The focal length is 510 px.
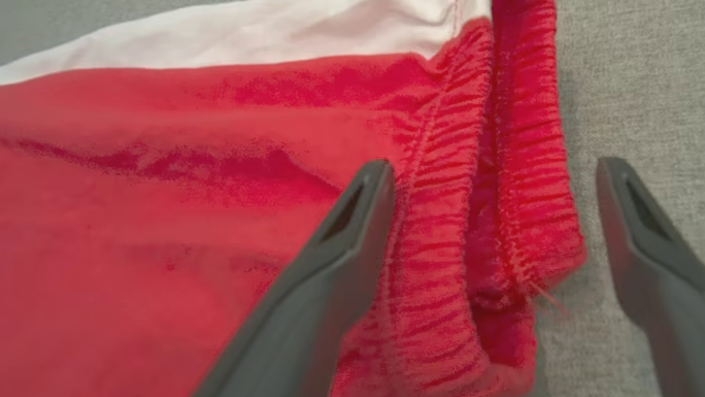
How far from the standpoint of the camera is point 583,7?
0.157 meters

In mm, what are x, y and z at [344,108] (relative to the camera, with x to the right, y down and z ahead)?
(-2, -26, 150)

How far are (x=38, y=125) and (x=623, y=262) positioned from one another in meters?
0.214

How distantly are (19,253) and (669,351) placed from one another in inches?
8.18

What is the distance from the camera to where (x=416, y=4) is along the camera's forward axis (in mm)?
139

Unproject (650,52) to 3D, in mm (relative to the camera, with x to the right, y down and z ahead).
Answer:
(91, -44, 138)

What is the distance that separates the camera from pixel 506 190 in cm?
12.1

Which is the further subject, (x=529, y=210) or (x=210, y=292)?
(x=210, y=292)

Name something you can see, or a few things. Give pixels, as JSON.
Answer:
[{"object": "gathered waistband", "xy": [476, 197]}]

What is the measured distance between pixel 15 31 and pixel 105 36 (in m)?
0.166

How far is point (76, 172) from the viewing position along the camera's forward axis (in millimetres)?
208

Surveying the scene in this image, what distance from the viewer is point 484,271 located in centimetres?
11.8

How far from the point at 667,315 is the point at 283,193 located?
113mm

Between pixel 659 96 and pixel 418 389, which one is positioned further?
pixel 659 96

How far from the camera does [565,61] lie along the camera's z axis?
0.494 ft

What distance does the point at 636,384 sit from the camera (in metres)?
0.109

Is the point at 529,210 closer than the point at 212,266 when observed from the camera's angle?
Yes

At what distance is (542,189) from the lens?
0.117 metres
